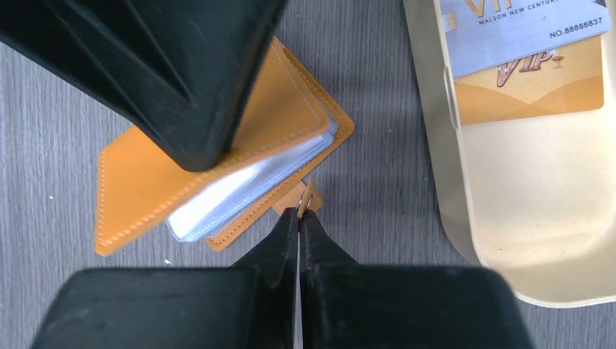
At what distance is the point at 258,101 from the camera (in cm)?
12.8

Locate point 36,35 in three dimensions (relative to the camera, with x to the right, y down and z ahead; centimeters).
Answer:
(-6.0, -3.2, 7.0)

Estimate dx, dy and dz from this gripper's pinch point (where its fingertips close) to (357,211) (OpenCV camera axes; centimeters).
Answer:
(3.2, 0.0, 2.4)

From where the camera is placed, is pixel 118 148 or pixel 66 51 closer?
pixel 66 51

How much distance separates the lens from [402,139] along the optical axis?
169mm

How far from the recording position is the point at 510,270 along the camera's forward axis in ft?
0.527

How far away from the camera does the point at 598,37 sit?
0.152 m

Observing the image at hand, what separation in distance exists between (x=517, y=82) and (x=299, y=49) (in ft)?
0.369

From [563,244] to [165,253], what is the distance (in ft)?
0.710

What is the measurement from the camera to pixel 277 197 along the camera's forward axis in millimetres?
172

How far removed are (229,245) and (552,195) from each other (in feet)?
0.572

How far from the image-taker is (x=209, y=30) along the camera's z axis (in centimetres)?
6.6

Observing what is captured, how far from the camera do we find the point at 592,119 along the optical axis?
0.516 feet

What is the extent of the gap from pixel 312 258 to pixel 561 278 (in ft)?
0.476

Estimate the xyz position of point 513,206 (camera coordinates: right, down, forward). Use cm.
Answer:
(11.0, 1.5, 16.3)

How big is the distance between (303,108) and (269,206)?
0.070 meters

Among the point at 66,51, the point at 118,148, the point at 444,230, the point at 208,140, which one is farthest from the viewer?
the point at 444,230

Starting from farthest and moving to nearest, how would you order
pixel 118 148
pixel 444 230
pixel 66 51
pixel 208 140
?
pixel 444 230, pixel 118 148, pixel 208 140, pixel 66 51

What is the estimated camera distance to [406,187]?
0.561 ft

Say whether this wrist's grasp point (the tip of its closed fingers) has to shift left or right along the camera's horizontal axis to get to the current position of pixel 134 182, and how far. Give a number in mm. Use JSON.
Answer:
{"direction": "left", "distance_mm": 67}

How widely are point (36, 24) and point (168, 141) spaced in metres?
0.043

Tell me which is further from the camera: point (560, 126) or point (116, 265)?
point (116, 265)

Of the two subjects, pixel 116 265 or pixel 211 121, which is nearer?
pixel 211 121

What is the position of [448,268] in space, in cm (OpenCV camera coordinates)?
(1.6, 1.0, 3.4)

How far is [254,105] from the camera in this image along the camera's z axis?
0.128 m

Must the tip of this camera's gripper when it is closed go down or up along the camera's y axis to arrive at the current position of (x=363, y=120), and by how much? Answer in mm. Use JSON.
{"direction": "up", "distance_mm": 49}

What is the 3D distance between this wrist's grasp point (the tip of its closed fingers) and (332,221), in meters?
0.032
